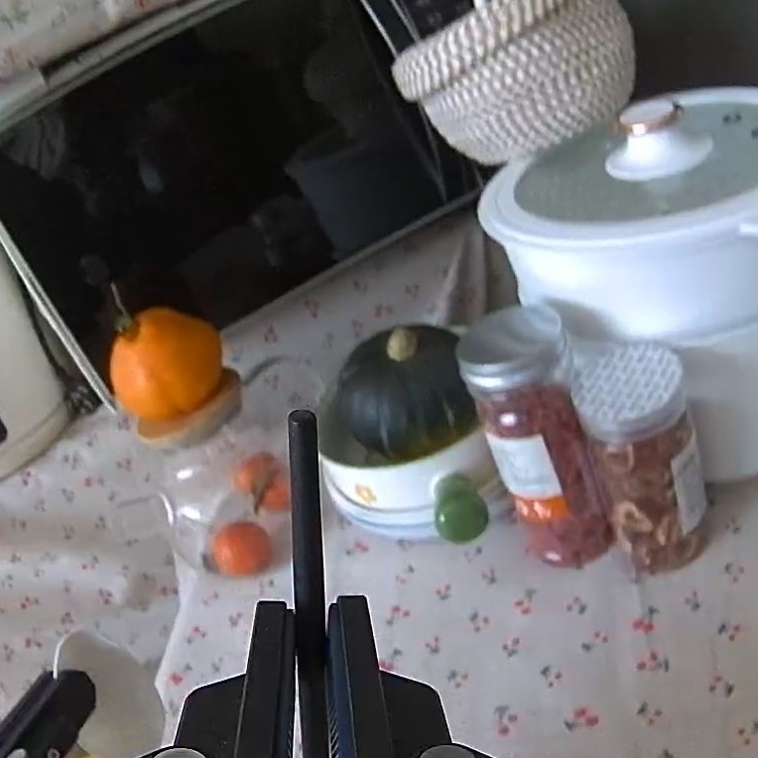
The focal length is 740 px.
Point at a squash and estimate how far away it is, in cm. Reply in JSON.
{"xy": [166, 364], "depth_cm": 47.8}
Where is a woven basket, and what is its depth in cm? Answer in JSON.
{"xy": [541, 63], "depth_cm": 40.2}
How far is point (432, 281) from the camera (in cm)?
69.0
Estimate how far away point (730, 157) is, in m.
0.342
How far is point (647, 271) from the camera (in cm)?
32.6
